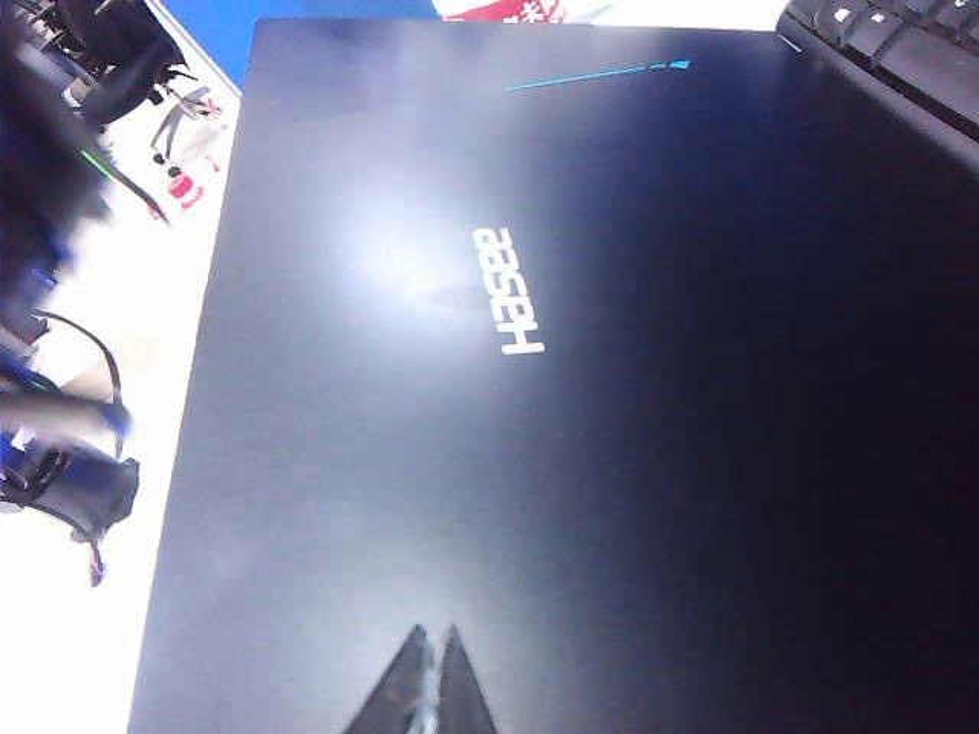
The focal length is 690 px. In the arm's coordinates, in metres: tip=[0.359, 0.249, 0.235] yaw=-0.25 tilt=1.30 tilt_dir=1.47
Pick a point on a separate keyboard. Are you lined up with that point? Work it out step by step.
Separate keyboard: at (915, 45)
Going straight down, the gripper lands at: (533, 697)
Gap right in the picture: about 0.137 m
Gap up in the picture: about 0.251 m
Picture right, in the arm's axes = (cos(yaw), sin(yaw)) = (cos(-0.25), sin(-0.25)) = (0.969, -0.247)
Picture up, in the arm's axes = (-sin(yaw), cos(yaw)) = (0.247, 0.969)
Move = gap right * picture right + gap up * picture up = 0.137 * (0.969, -0.247) + 0.251 * (0.247, 0.969) = (0.195, 0.209) m
New position = tip + move = (0.359, 0.249) + (0.195, 0.209) = (0.554, 0.458) m
Length of the move = sqrt(0.195^2 + 0.209^2) = 0.286 m
Lined up (within 0.02 m)? 0.286 >= 0.02, so no
